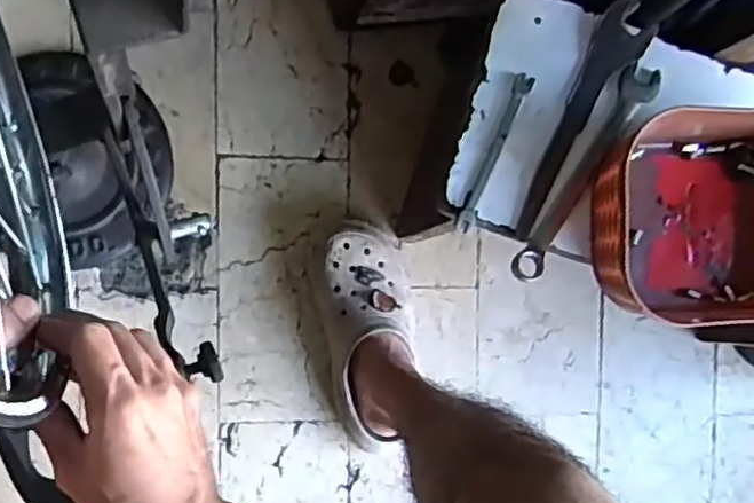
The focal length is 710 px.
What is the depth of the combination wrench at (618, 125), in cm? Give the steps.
Edges: (650, 69), (515, 277)
Physical span parallel to the image plane ≈ 20.4 cm
Apparent span = √((650 - 515)² + (277 - 69)²) = 248 px
Distance = focal length · physical span / apparent span = 710 · 20.4 / 248 = 58.4 cm
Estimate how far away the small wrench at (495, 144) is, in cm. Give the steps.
Edges: (526, 75), (461, 231)
Physical span parallel to the image plane ≈ 13.7 cm
Apparent span = √((526 - 461)² + (231 - 75)²) = 169 px
Distance = focal length · physical span / apparent span = 710 · 13.7 / 169 = 57.6 cm
